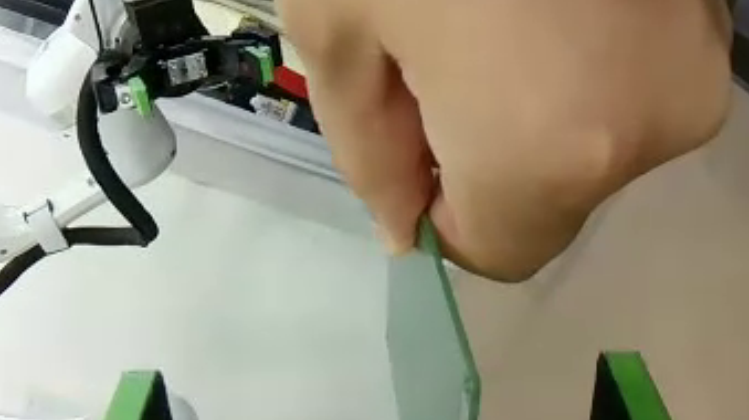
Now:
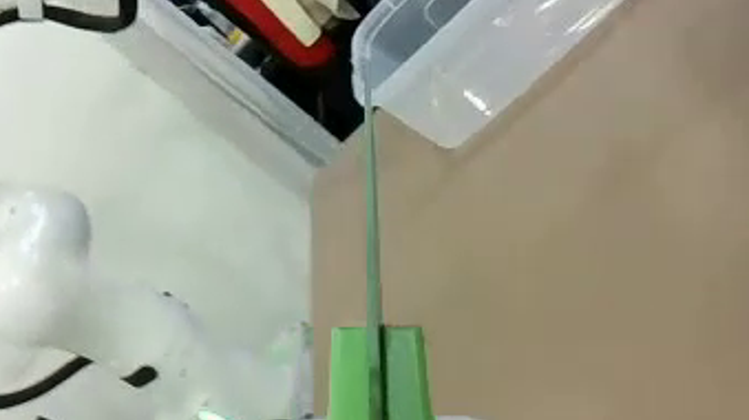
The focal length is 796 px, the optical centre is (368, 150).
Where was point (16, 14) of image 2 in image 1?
[40, 250]
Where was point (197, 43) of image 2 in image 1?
[252, 128]
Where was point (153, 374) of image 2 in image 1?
out of view
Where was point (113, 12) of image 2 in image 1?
[138, 217]
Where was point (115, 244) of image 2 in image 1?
[237, 354]
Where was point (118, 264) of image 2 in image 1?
[246, 371]
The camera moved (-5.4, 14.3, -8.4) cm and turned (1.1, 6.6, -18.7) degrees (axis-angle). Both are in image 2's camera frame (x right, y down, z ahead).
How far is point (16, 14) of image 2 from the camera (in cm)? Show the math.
Match in image 1: (40, 250)
Lens distortion: too large to triangulate
Depth ≈ 83.3 cm
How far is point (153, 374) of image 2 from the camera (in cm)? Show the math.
Match in image 1: out of view, so can't triangulate
Depth ≈ 86.7 cm
